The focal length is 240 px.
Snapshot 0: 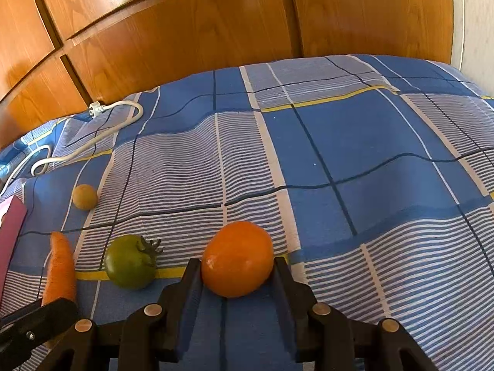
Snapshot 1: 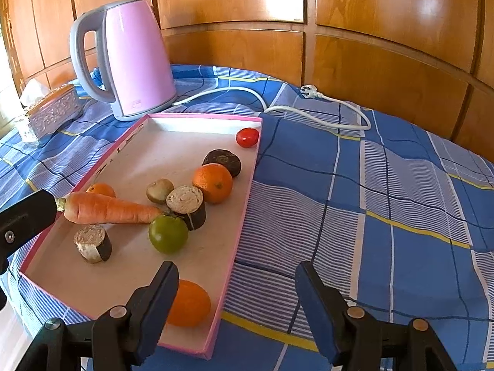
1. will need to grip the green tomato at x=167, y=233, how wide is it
3.2 cm, roughly.
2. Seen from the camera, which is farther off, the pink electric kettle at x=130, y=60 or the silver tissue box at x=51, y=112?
The silver tissue box sits farther back.
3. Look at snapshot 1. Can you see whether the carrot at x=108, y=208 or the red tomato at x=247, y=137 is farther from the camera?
My answer is the red tomato.
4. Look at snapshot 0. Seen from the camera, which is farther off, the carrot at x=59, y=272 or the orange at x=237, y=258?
The carrot is the more distant one.
